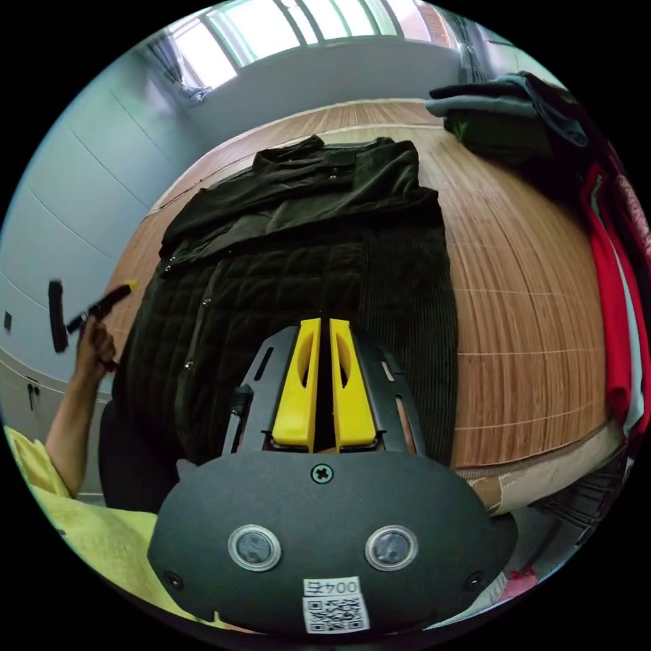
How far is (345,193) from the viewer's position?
259 mm

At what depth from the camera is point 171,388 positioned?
0.762 ft

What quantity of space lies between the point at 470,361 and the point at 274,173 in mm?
500

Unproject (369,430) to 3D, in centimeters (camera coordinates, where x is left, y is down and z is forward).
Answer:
(-1.6, 3.6, 6.2)

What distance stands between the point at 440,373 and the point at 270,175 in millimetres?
479

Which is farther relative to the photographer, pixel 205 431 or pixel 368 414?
pixel 205 431

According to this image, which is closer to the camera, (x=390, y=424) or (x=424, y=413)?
(x=390, y=424)

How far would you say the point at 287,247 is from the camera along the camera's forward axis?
0.805ft

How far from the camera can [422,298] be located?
0.174 metres

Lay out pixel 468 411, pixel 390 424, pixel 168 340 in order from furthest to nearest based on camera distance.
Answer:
pixel 168 340 > pixel 468 411 > pixel 390 424

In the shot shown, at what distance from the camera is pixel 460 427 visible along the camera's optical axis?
0.134 m

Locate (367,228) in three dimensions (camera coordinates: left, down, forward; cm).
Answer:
(-5.5, -13.2, 22.4)

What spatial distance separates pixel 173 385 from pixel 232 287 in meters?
0.184

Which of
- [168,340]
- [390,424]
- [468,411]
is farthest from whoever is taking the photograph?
[168,340]

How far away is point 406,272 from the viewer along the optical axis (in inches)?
7.47

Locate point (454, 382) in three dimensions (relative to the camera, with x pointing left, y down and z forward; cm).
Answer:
(-11.7, 4.8, 14.4)

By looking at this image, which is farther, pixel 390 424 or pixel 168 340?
pixel 168 340

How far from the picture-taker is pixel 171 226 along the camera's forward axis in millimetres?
360

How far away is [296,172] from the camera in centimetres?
30.6

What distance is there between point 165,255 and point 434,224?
56.9 centimetres

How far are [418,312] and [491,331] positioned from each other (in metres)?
0.088

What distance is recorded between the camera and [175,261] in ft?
1.031

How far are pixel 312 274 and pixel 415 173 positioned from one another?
0.235 metres
